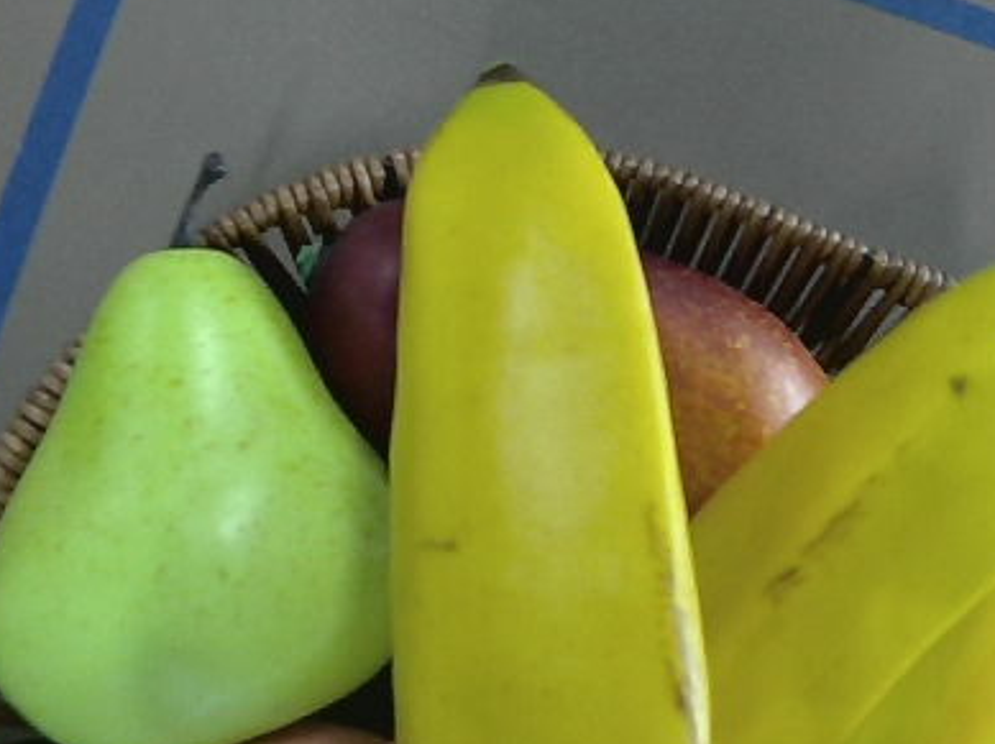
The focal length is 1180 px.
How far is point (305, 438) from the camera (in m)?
0.190
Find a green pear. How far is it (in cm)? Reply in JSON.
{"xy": [190, 504], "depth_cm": 18.2}
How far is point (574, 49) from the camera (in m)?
0.313
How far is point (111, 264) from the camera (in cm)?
29.3
